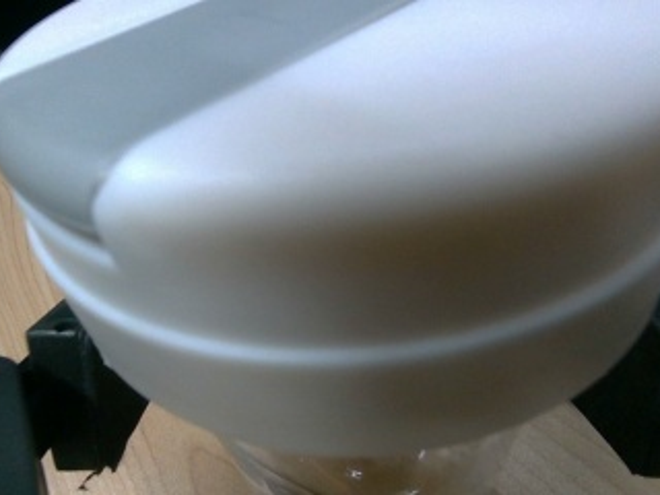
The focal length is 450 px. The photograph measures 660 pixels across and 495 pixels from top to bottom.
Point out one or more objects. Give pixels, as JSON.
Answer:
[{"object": "white lid", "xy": [364, 207]}]

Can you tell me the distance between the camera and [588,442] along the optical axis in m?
0.12

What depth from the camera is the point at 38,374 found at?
6.4cm

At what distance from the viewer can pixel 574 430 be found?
0.13m

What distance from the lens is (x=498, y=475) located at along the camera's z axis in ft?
0.38

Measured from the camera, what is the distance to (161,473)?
12.7cm
